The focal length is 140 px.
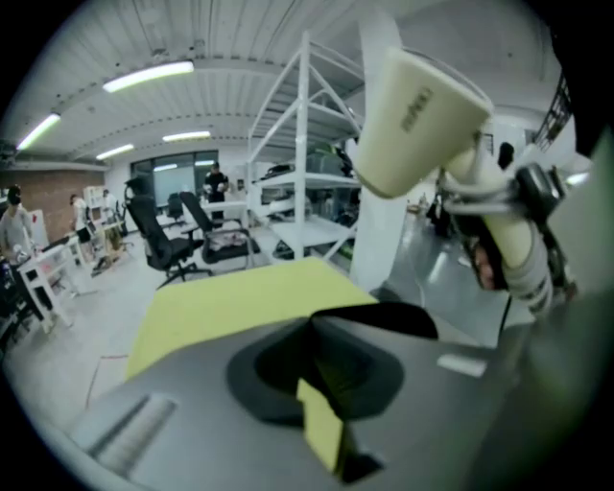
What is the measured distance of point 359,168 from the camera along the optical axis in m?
0.120

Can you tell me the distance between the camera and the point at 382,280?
3.512ft

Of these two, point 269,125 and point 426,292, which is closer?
point 426,292

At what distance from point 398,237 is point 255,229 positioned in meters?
2.750

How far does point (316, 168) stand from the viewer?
914mm

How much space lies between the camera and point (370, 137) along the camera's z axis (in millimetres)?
88

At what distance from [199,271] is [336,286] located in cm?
167.1

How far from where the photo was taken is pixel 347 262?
141.0 centimetres

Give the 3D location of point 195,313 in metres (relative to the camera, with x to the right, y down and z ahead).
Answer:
(-0.302, 0.179, 0.305)

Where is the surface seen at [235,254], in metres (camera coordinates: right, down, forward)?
(-0.634, 0.075, 1.166)

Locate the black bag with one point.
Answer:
(383, 315)

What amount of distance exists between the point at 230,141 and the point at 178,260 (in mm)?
5061

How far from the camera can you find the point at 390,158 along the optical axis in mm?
85

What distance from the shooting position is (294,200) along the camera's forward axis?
135.1 cm

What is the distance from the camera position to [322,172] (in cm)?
89.7

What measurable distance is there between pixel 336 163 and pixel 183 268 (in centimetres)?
182.3

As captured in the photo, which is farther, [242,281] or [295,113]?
[295,113]

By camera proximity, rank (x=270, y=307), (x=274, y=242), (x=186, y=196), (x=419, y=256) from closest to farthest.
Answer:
(x=270, y=307) → (x=186, y=196) → (x=419, y=256) → (x=274, y=242)
